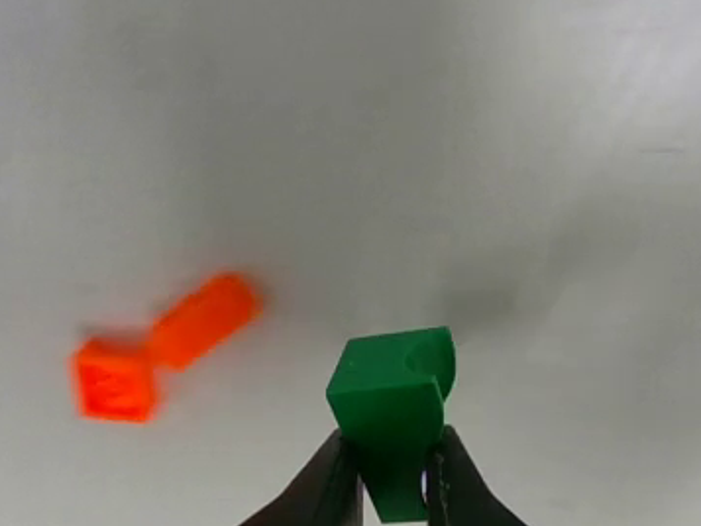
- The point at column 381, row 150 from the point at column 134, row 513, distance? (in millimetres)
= 119
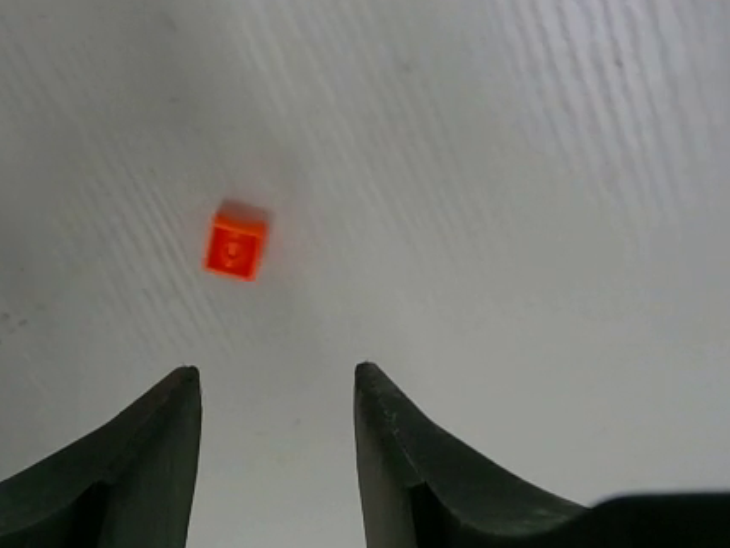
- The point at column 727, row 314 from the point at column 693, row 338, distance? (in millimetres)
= 12
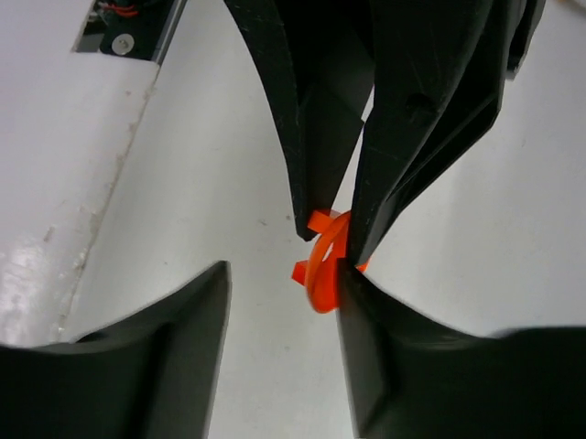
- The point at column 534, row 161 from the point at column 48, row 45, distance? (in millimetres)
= 597
